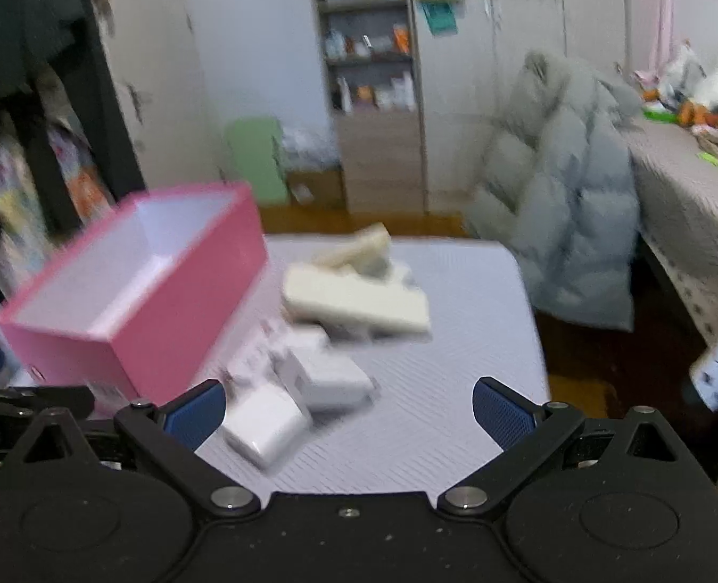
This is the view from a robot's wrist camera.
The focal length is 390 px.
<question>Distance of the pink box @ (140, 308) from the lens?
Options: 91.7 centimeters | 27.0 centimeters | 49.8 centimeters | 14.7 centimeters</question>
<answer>27.0 centimeters</answer>
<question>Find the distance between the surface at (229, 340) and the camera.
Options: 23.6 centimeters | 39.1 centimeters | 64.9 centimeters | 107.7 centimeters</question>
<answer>39.1 centimeters</answer>
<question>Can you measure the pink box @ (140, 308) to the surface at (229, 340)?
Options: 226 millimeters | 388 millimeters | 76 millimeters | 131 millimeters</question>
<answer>131 millimeters</answer>
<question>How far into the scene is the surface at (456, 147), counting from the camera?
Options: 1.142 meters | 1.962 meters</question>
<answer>1.962 meters</answer>
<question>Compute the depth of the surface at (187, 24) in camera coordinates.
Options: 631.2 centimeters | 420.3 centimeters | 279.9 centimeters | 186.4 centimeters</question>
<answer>186.4 centimeters</answer>
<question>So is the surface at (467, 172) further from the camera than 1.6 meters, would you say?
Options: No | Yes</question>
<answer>Yes</answer>
